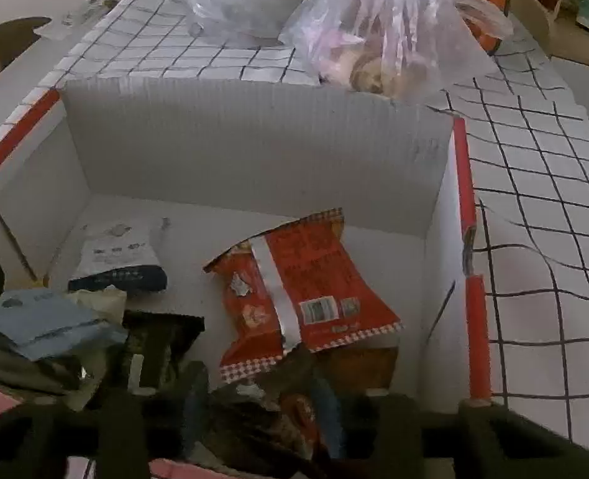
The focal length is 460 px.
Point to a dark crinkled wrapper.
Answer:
(253,421)

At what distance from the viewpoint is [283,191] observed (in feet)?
1.072

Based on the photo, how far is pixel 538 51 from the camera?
1.848ft

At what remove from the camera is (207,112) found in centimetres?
29.2

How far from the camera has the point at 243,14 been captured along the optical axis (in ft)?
1.694

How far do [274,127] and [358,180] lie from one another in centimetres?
6.5

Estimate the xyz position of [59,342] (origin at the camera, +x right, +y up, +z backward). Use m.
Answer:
(-0.103, -0.045, -0.182)

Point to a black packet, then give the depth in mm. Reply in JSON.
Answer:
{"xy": [157, 344], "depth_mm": 236}

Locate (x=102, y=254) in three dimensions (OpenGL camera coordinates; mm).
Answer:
(-130, -9, -295)

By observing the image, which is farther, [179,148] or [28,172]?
[179,148]

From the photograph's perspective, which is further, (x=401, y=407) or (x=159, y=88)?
(x=159, y=88)

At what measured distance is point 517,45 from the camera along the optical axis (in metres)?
0.580

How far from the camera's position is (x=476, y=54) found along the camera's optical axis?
1.304 feet

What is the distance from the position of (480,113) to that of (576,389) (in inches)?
12.22

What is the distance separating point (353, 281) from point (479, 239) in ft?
0.421

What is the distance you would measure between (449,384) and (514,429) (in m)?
0.117

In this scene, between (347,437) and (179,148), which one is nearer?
(347,437)

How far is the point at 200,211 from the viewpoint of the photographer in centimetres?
34.8

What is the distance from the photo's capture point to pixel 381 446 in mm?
72
